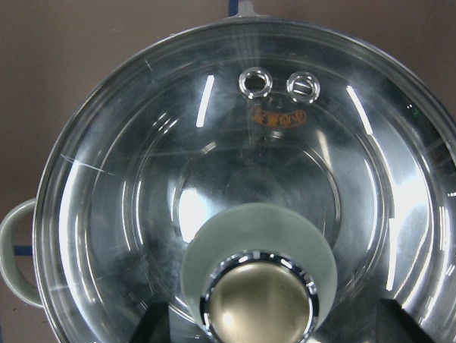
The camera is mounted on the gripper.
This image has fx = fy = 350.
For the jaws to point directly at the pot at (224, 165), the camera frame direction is up.
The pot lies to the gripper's left.
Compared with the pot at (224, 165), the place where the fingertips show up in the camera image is lower.
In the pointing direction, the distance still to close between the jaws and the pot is 12.6 centimetres.
